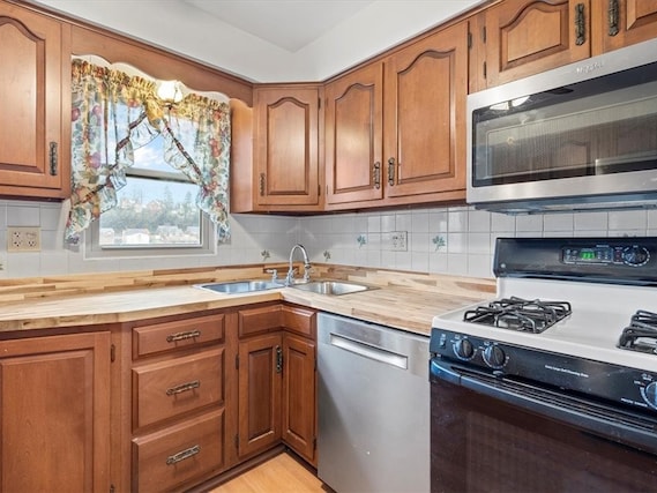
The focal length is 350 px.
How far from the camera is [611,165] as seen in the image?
1.02 meters

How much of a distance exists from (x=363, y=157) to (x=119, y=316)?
133cm

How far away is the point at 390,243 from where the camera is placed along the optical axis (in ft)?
6.86

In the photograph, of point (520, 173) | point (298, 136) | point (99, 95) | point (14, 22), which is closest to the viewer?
point (520, 173)

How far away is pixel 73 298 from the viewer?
163cm

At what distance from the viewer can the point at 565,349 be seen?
87 cm

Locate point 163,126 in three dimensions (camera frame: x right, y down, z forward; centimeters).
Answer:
(-93, -68, 201)

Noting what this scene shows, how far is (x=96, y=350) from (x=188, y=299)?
1.27ft

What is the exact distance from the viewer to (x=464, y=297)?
1683 mm

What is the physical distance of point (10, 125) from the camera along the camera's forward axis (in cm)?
141

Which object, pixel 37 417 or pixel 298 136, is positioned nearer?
pixel 37 417

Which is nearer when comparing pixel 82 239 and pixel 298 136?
pixel 82 239

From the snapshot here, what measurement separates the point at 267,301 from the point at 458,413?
102 centimetres

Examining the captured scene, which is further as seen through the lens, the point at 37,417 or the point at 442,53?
the point at 442,53

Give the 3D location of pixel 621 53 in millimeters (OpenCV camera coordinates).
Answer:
(836, -549, 994)

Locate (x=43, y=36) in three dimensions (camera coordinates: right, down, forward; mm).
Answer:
(-1180, -871, 1476)

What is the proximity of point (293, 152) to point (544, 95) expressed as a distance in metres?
1.36

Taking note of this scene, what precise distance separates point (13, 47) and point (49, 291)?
103 centimetres

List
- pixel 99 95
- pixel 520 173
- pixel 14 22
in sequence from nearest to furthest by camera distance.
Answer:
pixel 520 173 < pixel 14 22 < pixel 99 95

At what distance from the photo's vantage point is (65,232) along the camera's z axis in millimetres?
1738

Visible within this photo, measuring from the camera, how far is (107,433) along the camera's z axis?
1361mm

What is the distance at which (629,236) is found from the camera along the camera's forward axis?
1.27m

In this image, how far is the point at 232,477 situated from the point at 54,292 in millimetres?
1224
